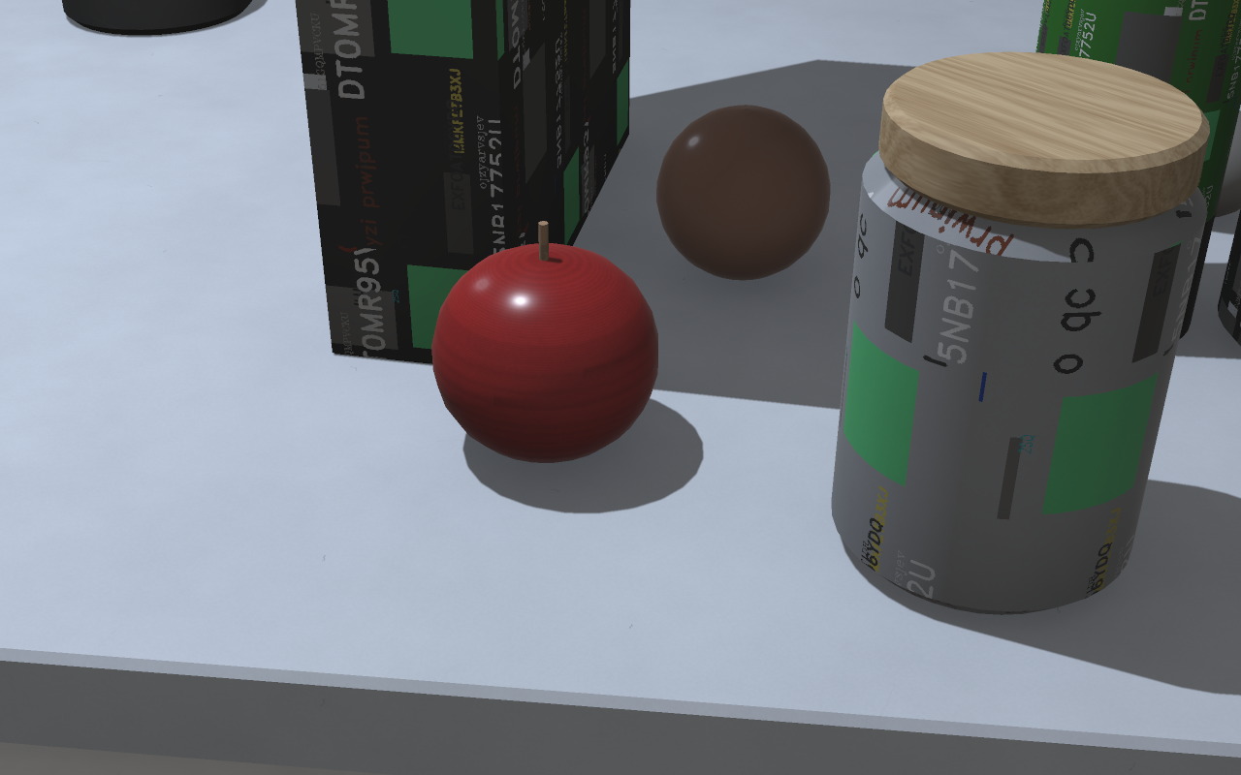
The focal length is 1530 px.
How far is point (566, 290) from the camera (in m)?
0.387
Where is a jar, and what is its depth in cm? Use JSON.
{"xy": [1014, 325], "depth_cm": 31.6}
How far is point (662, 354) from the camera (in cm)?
46.7
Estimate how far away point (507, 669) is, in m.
0.345
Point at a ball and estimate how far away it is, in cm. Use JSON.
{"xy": [743, 192], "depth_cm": 47.2}
